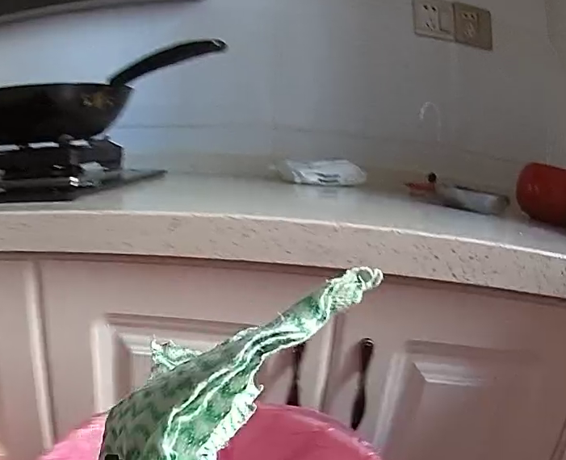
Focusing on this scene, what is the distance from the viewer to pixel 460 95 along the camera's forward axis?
3.180ft

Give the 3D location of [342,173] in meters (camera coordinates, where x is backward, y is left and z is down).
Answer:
(-0.868, -0.106, -0.101)

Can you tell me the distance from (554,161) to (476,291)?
721mm

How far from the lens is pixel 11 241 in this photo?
16.36 inches

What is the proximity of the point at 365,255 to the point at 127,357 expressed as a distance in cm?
25.4

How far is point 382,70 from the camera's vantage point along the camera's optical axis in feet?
3.163

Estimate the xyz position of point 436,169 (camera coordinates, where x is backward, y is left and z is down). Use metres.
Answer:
(-0.993, -0.318, -0.133)

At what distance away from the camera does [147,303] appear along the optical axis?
45.3cm

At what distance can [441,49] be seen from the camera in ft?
3.135

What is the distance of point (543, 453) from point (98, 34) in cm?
104.7

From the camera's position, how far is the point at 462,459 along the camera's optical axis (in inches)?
18.94

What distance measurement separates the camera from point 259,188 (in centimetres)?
69.1

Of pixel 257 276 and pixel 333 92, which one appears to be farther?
pixel 333 92

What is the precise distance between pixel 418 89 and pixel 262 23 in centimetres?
32.9

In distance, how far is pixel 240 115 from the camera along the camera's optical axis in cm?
97.9

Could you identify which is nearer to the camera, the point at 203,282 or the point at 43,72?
the point at 203,282
